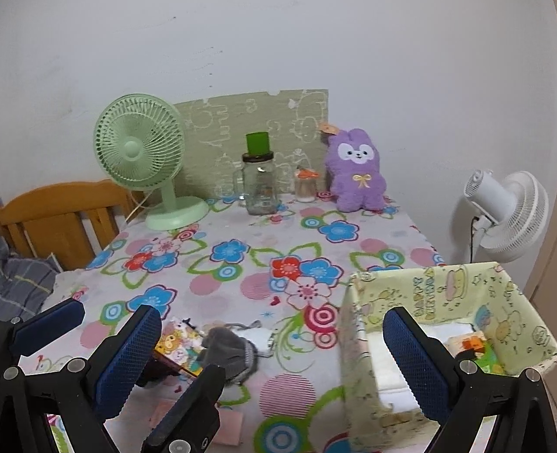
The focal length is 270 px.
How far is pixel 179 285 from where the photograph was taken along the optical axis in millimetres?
418

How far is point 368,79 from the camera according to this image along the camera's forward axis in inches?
24.09

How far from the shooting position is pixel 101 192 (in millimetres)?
716

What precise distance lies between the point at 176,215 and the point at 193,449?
0.62 meters

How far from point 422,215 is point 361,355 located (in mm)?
746

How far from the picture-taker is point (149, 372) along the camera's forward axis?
0.762 ft

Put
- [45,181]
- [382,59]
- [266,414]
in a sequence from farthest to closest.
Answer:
[45,181] → [382,59] → [266,414]

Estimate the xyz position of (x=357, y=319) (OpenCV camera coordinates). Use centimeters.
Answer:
(6.5, 7.6, 20.5)

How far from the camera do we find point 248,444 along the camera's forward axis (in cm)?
19.0

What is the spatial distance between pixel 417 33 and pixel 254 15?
450 mm

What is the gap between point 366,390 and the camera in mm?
147

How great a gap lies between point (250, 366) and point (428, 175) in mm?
747

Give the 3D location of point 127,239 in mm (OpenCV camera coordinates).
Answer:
(-363, 30, 573)

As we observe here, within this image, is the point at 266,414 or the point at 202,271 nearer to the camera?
the point at 266,414

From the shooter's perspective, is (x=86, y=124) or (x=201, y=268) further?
(x=86, y=124)

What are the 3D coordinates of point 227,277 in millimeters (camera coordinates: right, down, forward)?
(-84, 84, 430)

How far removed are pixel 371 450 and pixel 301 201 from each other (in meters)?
0.59

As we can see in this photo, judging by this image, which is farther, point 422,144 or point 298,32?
point 422,144

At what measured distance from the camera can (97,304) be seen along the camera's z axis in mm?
371

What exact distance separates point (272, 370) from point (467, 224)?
2.893 feet

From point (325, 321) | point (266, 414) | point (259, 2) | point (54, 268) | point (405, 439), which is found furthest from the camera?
point (54, 268)

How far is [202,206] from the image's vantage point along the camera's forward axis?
2.206 feet

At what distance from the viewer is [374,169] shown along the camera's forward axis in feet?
2.00
